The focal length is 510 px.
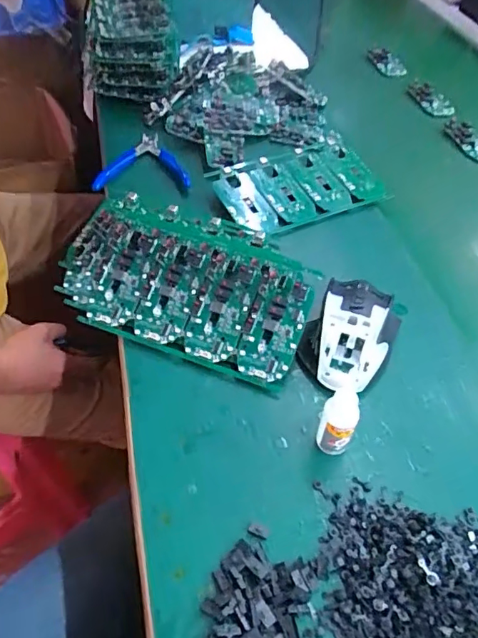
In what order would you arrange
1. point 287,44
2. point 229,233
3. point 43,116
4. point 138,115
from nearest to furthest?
point 229,233
point 138,115
point 287,44
point 43,116

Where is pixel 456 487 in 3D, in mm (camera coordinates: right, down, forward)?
(157, 121, 366)

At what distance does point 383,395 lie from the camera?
41.6cm

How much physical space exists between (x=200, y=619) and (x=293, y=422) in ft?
0.488

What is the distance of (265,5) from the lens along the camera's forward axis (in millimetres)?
901

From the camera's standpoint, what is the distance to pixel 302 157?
0.598 m

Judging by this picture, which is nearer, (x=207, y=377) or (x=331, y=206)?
(x=207, y=377)

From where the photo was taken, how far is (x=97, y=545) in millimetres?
523

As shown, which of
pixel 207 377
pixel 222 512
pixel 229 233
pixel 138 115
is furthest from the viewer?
pixel 138 115

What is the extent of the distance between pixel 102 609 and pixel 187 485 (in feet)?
0.650

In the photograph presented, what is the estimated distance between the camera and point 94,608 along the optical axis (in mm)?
464

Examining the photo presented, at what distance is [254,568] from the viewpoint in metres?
0.313

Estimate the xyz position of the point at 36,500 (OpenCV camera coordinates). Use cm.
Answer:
(-36.0, 32.2, 89.9)

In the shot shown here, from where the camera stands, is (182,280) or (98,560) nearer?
(182,280)

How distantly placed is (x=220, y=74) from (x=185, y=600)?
620 mm

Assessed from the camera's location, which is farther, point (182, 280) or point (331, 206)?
point (331, 206)

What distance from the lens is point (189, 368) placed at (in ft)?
1.375

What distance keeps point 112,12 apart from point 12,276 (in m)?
0.446

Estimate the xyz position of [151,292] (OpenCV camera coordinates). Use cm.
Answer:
(-7.7, -2.3, 44.4)

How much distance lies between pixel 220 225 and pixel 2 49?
848 millimetres

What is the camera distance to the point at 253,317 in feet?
1.387

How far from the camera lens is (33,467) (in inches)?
35.00

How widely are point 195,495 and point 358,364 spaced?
0.162m
